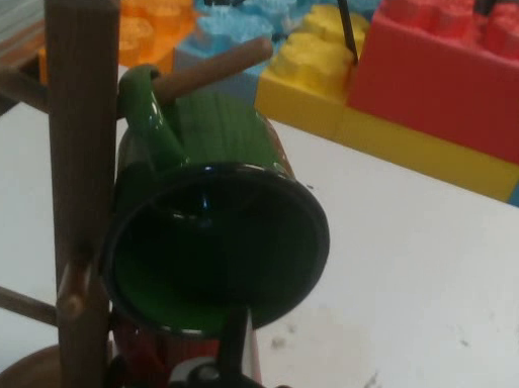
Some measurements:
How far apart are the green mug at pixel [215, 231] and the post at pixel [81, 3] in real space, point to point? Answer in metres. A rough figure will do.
0.14 m.
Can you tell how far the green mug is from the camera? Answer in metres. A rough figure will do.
0.31 m.
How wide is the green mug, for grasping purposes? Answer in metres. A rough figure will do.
0.09 m.
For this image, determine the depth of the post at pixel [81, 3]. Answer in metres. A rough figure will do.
0.20 m.
